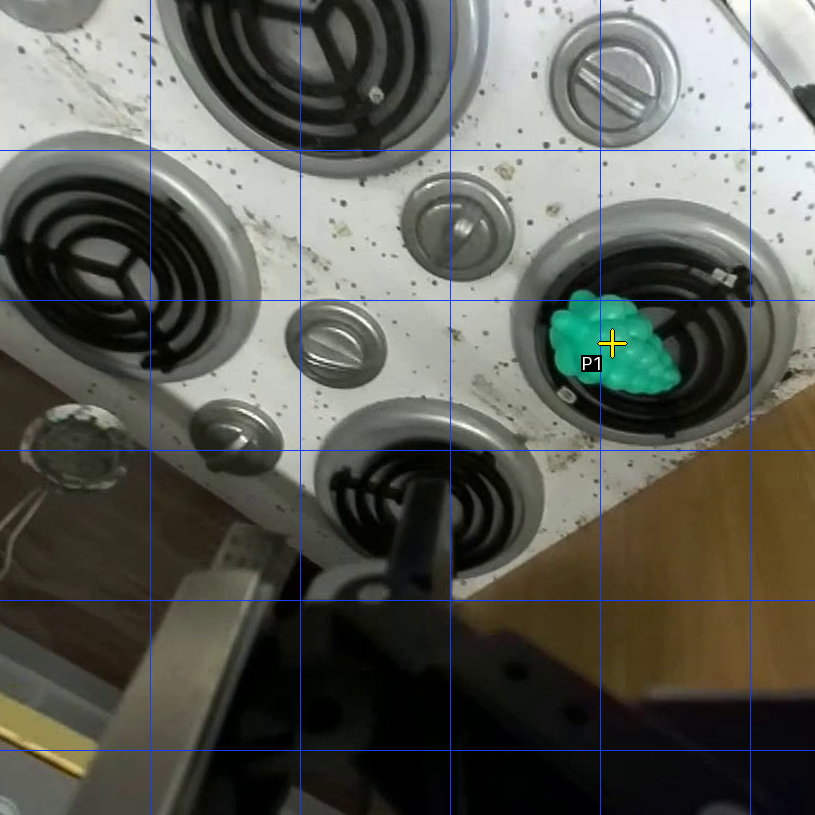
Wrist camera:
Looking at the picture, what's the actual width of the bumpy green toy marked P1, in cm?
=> 5 cm
